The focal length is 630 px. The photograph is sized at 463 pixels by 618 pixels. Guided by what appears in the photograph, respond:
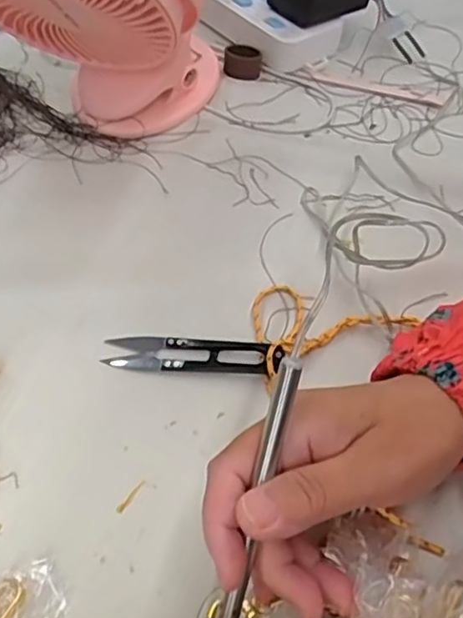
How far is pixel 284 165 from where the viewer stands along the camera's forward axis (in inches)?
17.51

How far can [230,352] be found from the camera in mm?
365

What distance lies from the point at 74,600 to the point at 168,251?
0.688 ft

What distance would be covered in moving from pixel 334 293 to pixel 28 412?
19.3 centimetres

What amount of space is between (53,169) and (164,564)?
0.274 meters

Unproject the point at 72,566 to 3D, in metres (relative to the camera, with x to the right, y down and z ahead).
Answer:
(-0.076, 0.123, 0.301)

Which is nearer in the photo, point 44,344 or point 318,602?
point 318,602

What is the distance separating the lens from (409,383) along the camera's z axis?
0.940 ft

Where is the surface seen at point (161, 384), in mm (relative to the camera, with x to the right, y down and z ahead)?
(-40, 42, 354)

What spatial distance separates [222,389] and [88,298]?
10.3 cm

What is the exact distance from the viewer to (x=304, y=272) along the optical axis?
0.395 meters

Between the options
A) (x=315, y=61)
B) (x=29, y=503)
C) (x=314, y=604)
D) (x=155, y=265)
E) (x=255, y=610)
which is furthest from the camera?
(x=315, y=61)

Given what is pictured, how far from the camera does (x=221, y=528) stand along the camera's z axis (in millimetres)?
251

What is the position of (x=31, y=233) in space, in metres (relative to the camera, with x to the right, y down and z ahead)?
(-0.132, -0.050, 0.406)

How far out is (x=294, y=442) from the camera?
25.7 centimetres

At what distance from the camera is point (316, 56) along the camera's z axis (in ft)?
1.664

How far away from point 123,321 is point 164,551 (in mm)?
134

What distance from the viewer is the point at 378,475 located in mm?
252

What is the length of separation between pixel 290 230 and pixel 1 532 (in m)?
0.249

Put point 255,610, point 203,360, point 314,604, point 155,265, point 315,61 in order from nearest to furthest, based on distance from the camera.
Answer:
1. point 314,604
2. point 255,610
3. point 203,360
4. point 155,265
5. point 315,61

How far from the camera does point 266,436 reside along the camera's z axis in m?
0.256

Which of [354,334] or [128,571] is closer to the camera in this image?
[128,571]

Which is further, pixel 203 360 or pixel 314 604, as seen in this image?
pixel 203 360
